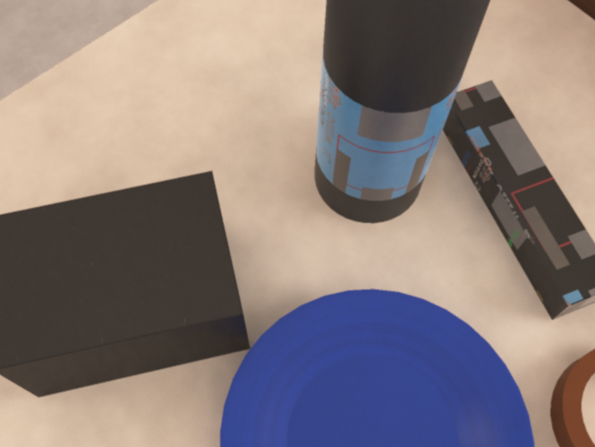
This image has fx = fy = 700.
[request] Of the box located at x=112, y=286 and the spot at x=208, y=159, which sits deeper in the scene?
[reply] Looks like the spot at x=208, y=159.
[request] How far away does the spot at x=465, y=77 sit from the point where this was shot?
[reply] Close to 61.5 cm.
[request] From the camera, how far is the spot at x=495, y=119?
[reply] 55.6 cm.
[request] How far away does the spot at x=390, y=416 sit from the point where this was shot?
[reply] Depth: 48.7 cm.
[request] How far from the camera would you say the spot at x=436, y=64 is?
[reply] Depth: 37.6 cm.
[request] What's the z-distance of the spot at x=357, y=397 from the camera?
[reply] Its depth is about 49.2 cm.
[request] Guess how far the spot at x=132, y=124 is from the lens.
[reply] Roughly 59.2 cm.
